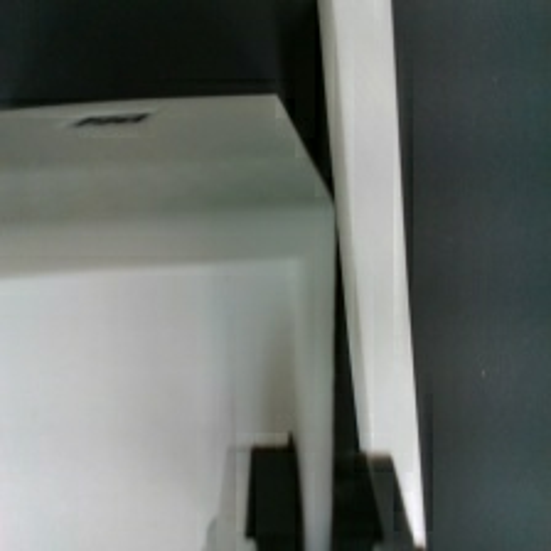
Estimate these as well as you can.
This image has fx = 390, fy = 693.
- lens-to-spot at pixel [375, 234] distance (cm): 15
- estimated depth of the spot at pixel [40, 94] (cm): 16
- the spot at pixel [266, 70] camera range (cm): 17
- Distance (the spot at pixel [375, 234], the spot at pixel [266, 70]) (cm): 6
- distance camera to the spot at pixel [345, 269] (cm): 17
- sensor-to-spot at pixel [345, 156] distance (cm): 15
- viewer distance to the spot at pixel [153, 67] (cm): 16
